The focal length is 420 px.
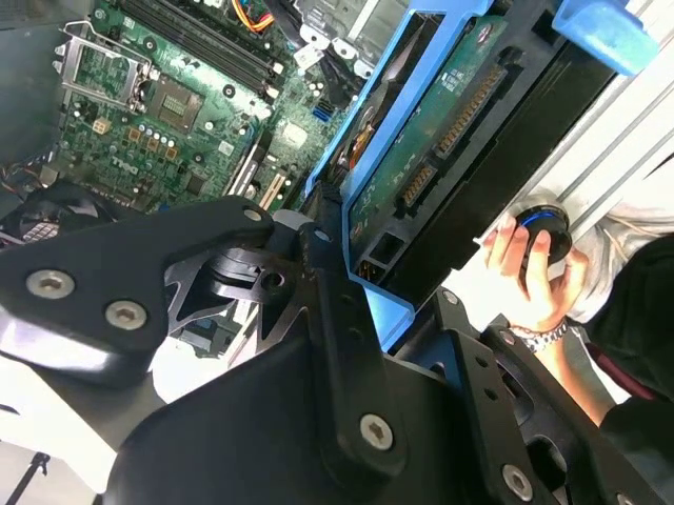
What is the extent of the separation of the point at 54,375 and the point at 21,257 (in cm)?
2.0

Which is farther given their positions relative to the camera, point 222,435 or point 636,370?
point 636,370

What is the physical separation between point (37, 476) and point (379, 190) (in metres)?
1.55

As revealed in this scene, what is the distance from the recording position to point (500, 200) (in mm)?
113

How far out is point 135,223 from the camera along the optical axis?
8.6cm

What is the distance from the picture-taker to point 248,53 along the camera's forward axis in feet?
1.17

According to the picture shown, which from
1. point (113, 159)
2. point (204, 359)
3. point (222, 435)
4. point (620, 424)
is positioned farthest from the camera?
point (620, 424)

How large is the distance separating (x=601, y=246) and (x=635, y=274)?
0.08 meters

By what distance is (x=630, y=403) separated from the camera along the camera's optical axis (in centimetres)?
65.4

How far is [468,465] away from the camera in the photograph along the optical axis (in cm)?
7.0

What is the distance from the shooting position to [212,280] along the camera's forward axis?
0.339 feet

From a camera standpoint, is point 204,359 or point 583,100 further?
point 204,359

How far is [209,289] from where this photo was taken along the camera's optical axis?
103 mm

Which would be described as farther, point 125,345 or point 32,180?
point 32,180

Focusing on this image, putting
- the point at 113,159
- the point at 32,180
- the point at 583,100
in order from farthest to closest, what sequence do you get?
the point at 113,159 → the point at 32,180 → the point at 583,100

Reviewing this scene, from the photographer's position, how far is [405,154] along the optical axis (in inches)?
4.88

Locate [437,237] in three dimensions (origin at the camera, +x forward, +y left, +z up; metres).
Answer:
(0.120, -0.029, 0.004)

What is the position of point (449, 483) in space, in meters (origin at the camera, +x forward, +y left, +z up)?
(0.068, -0.019, -0.038)

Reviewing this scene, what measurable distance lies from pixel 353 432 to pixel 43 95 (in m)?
0.42

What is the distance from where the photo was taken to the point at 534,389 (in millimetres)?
105

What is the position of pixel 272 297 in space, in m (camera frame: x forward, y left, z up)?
(0.108, 0.016, -0.012)

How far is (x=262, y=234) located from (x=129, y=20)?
0.34 metres

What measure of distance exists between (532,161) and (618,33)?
32mm
